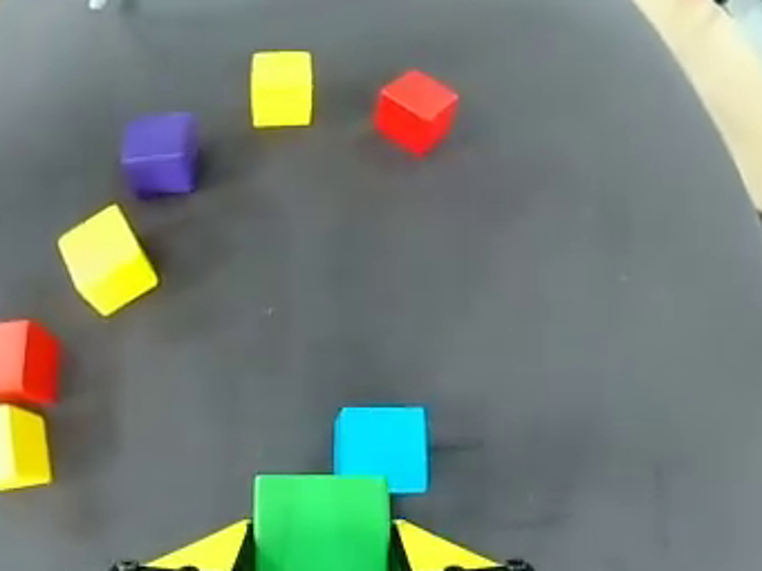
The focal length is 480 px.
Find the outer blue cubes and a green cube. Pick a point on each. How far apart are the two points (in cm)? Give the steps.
Outer blue cubes: pixel (382, 446), depth ≈ 16.0 cm
Green cube: pixel (321, 540), depth ≈ 11.2 cm
Offset across the image ≈ 2.4 cm
Depth offset = 16.0 - 11.2 = 4.8 cm
Distance = √(offset across the image² + depth offset²) = √(2.4² + 4.8²) = 5.4 cm
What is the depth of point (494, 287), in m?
0.214
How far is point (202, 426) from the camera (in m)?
0.187
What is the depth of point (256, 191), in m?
0.220
